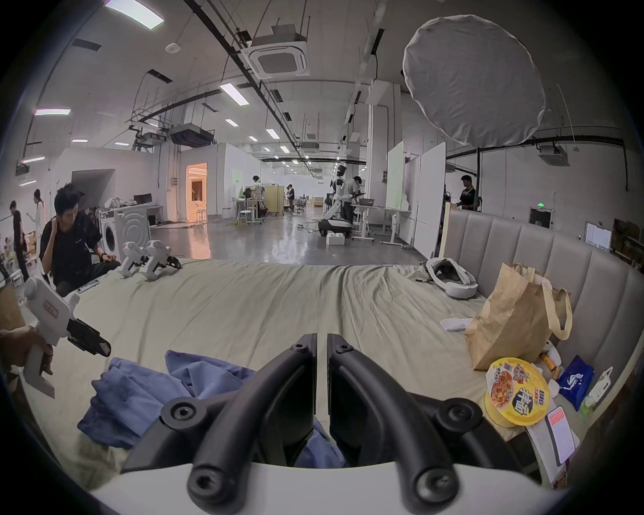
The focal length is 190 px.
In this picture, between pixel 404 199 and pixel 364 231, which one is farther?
pixel 364 231

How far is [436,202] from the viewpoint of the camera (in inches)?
91.17

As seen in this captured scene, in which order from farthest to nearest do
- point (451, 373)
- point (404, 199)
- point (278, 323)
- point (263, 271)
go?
point (404, 199) → point (263, 271) → point (278, 323) → point (451, 373)

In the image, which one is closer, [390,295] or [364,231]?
[390,295]

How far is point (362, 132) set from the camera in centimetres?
590.6

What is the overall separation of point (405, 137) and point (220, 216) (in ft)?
23.57

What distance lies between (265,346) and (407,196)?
394.7 centimetres

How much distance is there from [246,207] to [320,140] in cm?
391.3

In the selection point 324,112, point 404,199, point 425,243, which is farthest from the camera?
point 324,112

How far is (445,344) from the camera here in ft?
1.32

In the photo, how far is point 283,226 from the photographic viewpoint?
513.6 centimetres

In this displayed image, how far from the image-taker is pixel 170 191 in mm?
5277

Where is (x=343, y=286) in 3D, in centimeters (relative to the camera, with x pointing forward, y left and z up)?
(73.3, -8.4, -11.0)

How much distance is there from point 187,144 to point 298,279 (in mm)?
7514

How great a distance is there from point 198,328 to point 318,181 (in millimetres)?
6893

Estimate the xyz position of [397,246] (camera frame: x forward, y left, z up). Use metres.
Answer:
(3.593, -1.499, 0.236)

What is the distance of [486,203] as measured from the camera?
5.01m

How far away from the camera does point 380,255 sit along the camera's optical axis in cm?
290.1

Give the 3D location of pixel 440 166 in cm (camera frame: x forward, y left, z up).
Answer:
(208.5, -161.8, 125.6)

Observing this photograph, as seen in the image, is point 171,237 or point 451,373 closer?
point 451,373

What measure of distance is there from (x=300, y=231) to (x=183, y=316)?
167.63 inches

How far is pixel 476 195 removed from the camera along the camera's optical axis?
40.17 inches

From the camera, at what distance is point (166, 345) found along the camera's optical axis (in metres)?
0.33
